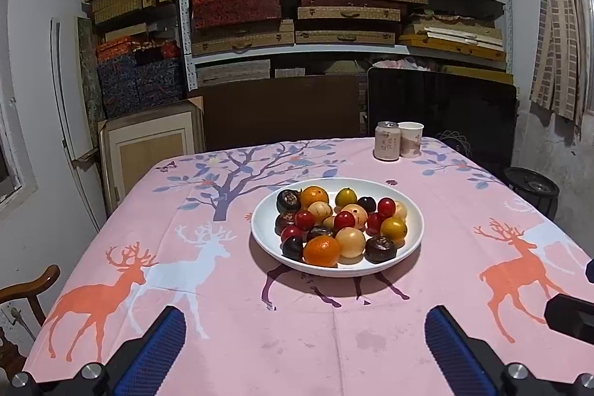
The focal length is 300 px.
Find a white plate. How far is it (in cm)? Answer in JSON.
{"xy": [264, 215], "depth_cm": 46.7}
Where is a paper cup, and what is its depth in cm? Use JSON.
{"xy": [411, 129], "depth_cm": 68.1}
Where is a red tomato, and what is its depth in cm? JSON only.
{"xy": [387, 207], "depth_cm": 43.1}
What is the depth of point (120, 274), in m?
0.374
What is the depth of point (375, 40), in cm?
129.8
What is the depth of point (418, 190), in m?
0.572
